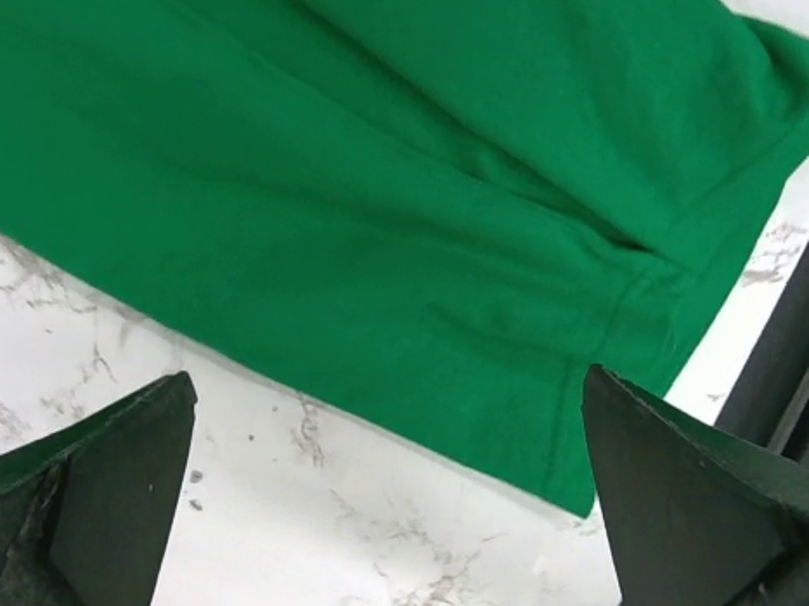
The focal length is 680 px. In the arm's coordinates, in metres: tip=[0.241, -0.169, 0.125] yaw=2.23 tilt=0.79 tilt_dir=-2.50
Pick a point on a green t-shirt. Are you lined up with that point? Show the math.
Green t-shirt: at (430, 149)
Spot straight below the gripper: (381, 326)
Gap right in the image ≈ 0.019 m
Gap up in the image ≈ 0.067 m
Image right, in the arm's axes = (cos(yaw), sin(yaw)) = (cos(2.23), sin(2.23)) = (-0.612, 0.790)
Image up, in the arm's axes = (-sin(yaw), cos(yaw)) = (-0.790, -0.612)
Move = gap right · image right + gap up · image up = 0.019 · (-0.612, 0.790) + 0.067 · (-0.790, -0.612) = (-0.065, -0.026) m
Goal = tip + move = (0.241, -0.169) + (-0.065, -0.026) = (0.176, -0.195) m
Distance to move = √((-0.065)² + (-0.026)²) = 0.070 m
Lined up (within 0.02 m)? 0.070 ≥ 0.02, so no
